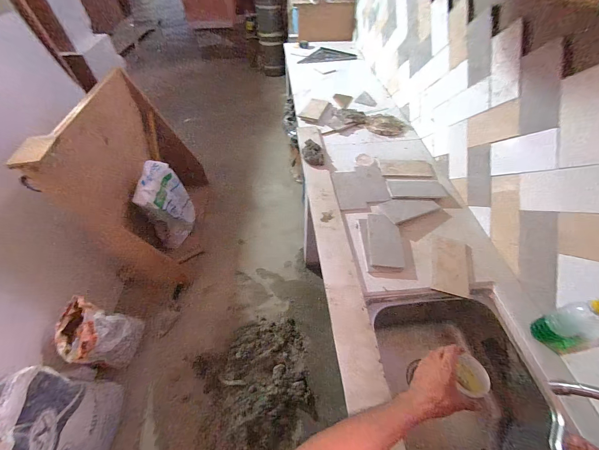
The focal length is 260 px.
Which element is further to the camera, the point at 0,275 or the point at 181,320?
the point at 181,320

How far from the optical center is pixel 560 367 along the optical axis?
591 mm

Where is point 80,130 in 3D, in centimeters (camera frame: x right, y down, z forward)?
(-105.2, -45.3, 124.2)

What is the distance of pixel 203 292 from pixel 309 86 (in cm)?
145.6

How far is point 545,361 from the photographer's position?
612mm

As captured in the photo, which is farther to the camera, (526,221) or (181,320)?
(181,320)

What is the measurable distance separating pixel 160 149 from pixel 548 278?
7.312 ft

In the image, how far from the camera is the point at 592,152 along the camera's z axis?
0.550 m

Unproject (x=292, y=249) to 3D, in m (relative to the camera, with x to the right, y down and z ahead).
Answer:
(-0.051, 0.191, 1.990)

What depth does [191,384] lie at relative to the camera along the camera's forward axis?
1260 mm

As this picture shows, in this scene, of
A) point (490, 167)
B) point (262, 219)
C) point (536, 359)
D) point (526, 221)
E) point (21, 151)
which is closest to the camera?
point (536, 359)

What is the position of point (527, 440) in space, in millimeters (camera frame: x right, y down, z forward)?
(536, 505, 607)

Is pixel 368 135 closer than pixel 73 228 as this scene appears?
Yes

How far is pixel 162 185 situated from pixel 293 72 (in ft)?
3.579

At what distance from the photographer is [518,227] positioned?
0.752 m

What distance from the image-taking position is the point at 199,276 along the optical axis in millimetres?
1775

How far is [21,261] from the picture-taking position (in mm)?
1198

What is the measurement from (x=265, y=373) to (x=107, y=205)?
4.290ft

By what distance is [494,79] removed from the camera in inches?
30.57

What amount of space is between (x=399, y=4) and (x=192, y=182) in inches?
74.75

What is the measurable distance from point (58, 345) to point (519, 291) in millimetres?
1704

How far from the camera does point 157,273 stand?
1.747 m

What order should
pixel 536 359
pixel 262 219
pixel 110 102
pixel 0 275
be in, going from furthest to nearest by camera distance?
pixel 262 219
pixel 110 102
pixel 0 275
pixel 536 359
